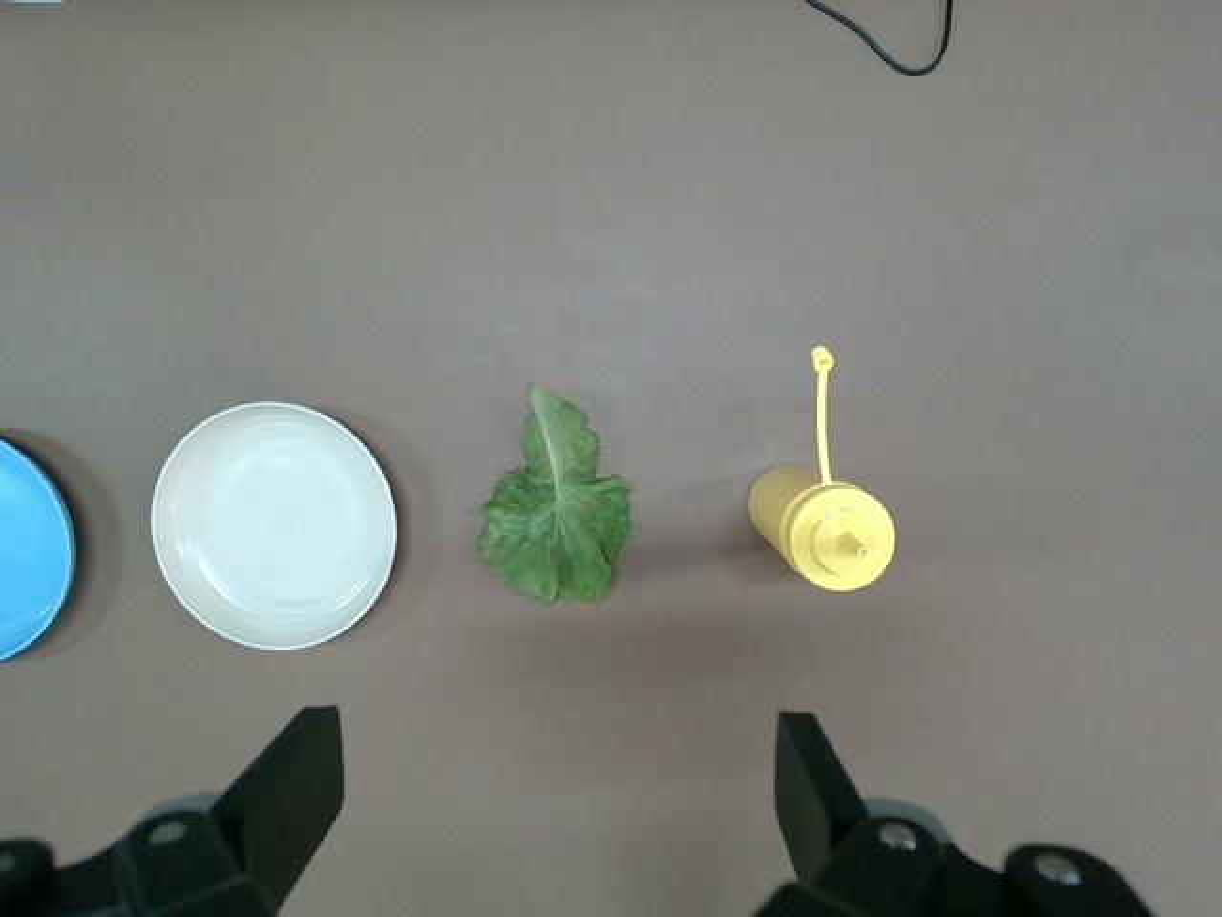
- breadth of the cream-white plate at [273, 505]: 19.8 cm
